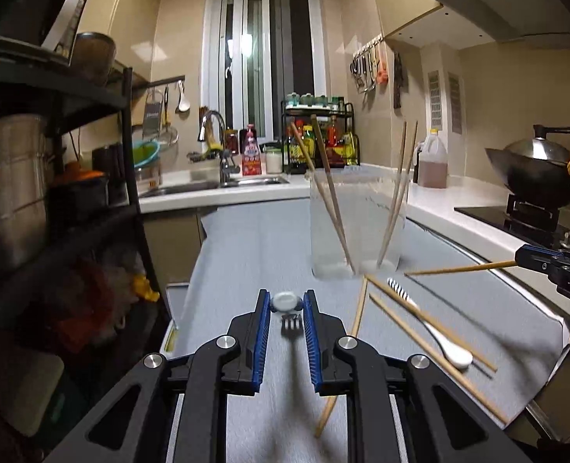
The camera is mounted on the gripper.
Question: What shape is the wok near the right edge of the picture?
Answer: Round and bowl-like

Question: Tell me how far into the scene the point at (229, 269) sits, measured from the camera. (in mm) Number only.
Answer: 383

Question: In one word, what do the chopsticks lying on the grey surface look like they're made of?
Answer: Wood

Question: How do the point at (263, 325) and the point at (340, 65) compare, which is closer to the camera?
Answer: point at (263, 325)

Question: depth of the spot @ (443, 339)
(in mm) Number only.
Answer: 192

Question: Which one's nearer, the point at (220, 267) or the point at (185, 208)?
Answer: point at (220, 267)

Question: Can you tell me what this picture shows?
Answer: A gripper with blue-tipped fingers holds a utensil over a grey kitchen surface with scattered chopsticks and a whitish container, with a sink and a window behind.

